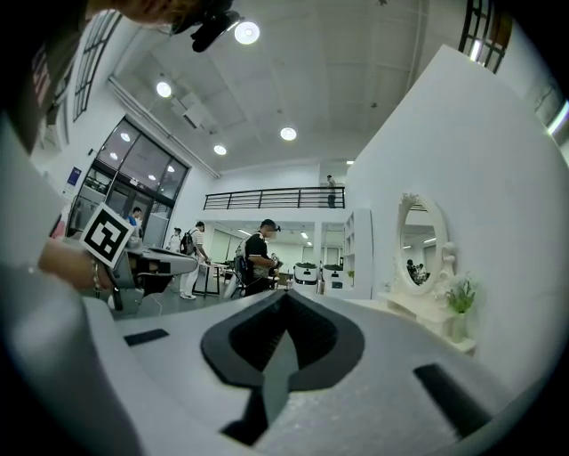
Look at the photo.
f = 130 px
- Which is the more distant of the spot at 305,191 and the spot at 242,157?
= spot at 242,157
- Let me know whether the spot at 333,223 is farther from the camera than 1000 cm.
= No.
- The spot at 348,282 — depth in cm? A rough figure will do.
= 208
- Estimate depth: the spot at 167,183. [cm] A rough figure will do.
= 450
